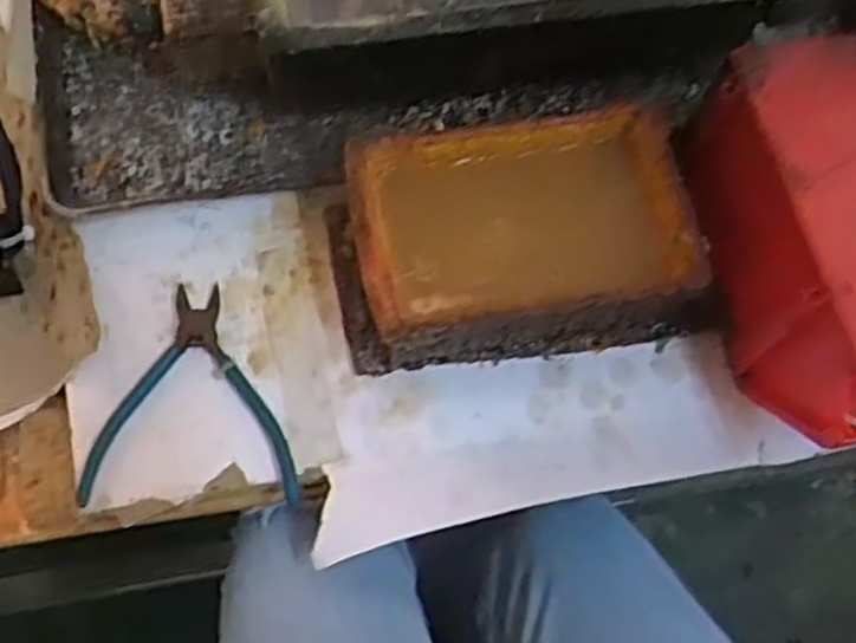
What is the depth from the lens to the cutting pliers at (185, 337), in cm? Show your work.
Opposite edges: (77, 488), (301, 488)
Actual span across the view ≈ 13.5 cm
Apparent span = 301 - 77 = 224 px
Focal length ≈ 910 px
Depth = focal length * actual span / apparent span = 910 * 13.5 / 224 = 54.8 cm
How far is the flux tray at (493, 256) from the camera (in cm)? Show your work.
Opposite edges: (331, 259), (695, 217)
Actual span across the view ≈ 22.9 cm
Apparent span = sqrt((695 - 331)^2 + (259 - 217)^2) = 366 px
Depth = focal length * actual span / apparent span = 910 * 22.9 / 366 = 56.9 cm
